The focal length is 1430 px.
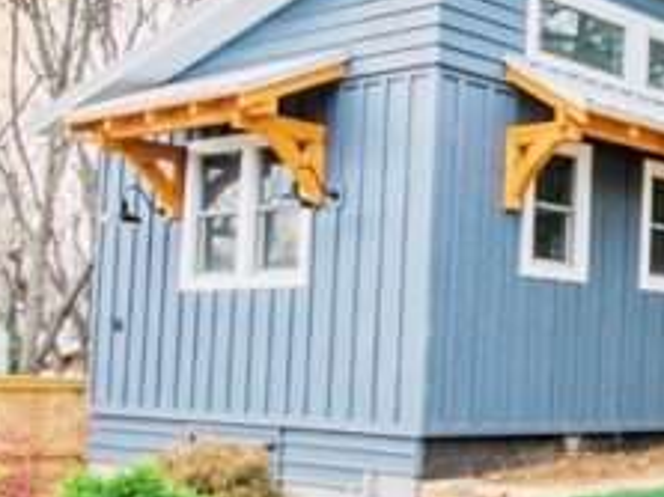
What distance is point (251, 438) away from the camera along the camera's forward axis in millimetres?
10846

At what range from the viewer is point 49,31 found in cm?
1907

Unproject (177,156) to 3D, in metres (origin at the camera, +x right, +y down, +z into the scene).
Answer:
(-1.21, -0.74, 11.60)

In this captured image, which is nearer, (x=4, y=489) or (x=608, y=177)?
(x=4, y=489)

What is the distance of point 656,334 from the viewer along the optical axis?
439 inches

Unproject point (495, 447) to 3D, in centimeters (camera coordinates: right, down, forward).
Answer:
(115, 138, 998)

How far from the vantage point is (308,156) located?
1030 centimetres

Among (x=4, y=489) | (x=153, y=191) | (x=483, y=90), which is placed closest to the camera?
(x=4, y=489)

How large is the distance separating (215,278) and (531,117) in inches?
110

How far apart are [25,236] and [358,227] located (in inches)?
434

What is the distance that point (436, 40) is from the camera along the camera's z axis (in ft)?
31.8

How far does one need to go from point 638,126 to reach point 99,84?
515 centimetres

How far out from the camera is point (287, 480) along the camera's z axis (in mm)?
10522

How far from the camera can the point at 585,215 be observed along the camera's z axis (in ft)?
34.6

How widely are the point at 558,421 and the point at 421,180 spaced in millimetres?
2144

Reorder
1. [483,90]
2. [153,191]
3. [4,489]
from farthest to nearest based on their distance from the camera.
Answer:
[153,191]
[483,90]
[4,489]

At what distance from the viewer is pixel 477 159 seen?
32.2ft

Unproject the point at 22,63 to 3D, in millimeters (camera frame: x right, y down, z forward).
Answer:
(-4045, -2454, 19402)

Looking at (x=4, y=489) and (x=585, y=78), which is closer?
(x=4, y=489)

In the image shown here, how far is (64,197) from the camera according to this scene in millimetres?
21603

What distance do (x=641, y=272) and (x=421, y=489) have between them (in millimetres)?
2793

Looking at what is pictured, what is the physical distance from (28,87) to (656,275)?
427 inches
